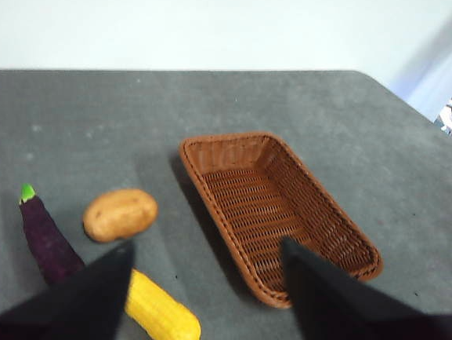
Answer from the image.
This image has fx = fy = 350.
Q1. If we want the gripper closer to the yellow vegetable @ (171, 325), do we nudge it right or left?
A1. left

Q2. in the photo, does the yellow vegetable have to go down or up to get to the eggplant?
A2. up

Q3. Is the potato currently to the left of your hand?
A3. yes

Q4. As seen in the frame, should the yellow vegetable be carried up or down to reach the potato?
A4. up

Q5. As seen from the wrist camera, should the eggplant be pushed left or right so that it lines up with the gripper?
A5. right

